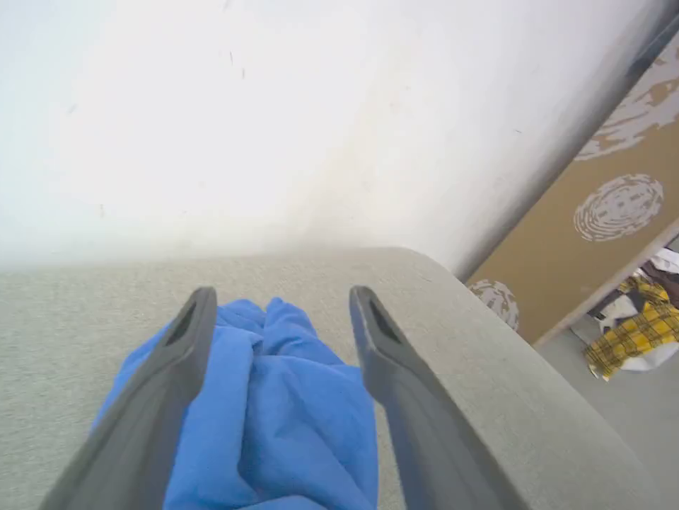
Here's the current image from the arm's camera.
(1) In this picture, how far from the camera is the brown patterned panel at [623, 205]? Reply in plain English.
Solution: Along the camera's viewing axis, the brown patterned panel at [623, 205] is 766 millimetres out.
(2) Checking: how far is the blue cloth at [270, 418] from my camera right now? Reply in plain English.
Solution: From where the picture was taken, the blue cloth at [270, 418] is about 217 millimetres away.
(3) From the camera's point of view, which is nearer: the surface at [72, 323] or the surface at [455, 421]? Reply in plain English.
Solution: Comparing how far the surface at [72, 323] and the surface at [455, 421] are from the camera, the nearer is the surface at [455, 421].
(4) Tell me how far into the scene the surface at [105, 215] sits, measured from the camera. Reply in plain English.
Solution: From the lens, the surface at [105, 215] is about 415 millimetres away.
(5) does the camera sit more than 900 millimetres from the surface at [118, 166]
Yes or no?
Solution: no
